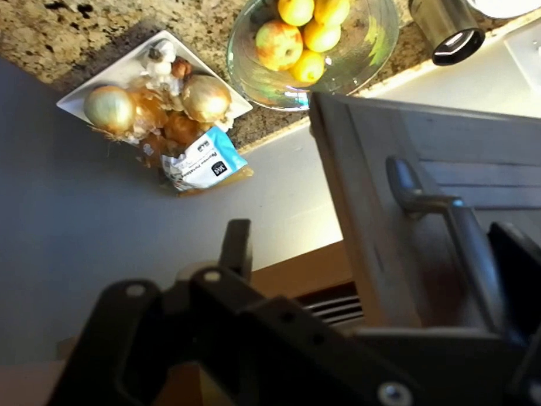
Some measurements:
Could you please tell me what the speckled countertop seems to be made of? Granite or a similar stone
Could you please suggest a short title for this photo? Kitchen Counter Beside an Open Cabinet
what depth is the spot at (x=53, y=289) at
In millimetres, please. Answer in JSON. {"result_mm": 1113}
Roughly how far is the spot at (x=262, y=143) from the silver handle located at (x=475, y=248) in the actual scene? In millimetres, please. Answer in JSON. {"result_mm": 817}
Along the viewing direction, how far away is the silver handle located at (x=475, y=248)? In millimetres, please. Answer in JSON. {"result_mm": 142}
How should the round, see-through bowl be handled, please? Please lift it gently with a steady grip and keep it level so that nothing rolls out.
